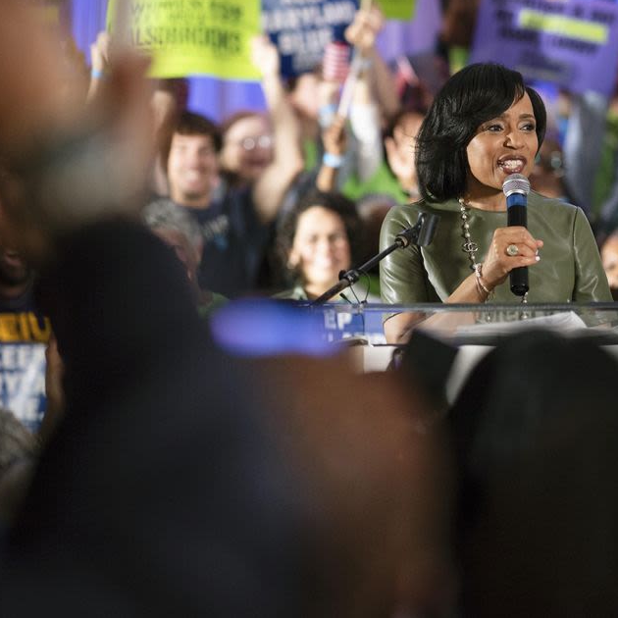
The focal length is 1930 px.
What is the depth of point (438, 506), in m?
1.69
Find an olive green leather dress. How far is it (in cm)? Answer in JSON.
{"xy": [452, 264], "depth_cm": 355.7}
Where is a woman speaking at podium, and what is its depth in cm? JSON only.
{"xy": [475, 207], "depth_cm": 363.8}
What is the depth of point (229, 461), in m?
1.64
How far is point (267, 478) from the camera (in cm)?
163.8
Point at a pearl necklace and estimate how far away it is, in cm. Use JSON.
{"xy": [467, 235], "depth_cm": 357.2}
